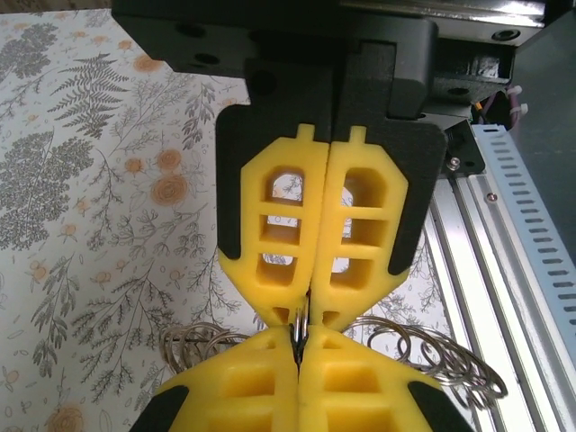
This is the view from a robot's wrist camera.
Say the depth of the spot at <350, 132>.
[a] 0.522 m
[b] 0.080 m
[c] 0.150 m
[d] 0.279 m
[b] 0.080 m
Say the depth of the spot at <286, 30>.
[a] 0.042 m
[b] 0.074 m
[b] 0.074 m
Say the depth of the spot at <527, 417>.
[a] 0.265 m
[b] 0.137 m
[a] 0.265 m
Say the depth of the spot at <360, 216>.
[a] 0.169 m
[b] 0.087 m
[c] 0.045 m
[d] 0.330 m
[b] 0.087 m
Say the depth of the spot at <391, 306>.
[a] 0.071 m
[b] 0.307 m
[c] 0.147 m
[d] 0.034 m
[b] 0.307 m
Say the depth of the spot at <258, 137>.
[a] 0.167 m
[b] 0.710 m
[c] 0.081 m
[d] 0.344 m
[c] 0.081 m
